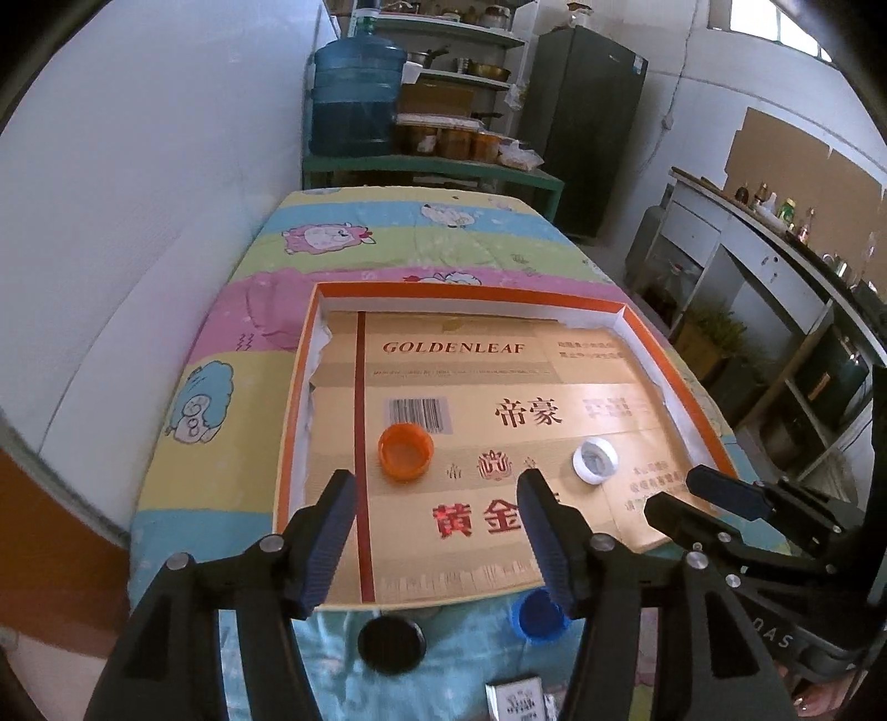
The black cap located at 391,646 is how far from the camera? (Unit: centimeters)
About 11.7 centimeters.
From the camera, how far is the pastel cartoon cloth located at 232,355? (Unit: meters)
About 0.230 meters.
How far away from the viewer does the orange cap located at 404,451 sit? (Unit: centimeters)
About 18.9 centimeters.
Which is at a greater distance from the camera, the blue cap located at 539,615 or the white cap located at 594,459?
The white cap.
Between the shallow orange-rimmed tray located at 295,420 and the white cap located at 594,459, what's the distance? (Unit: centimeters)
About 18.3 centimeters.
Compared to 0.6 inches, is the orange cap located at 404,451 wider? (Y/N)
Y.
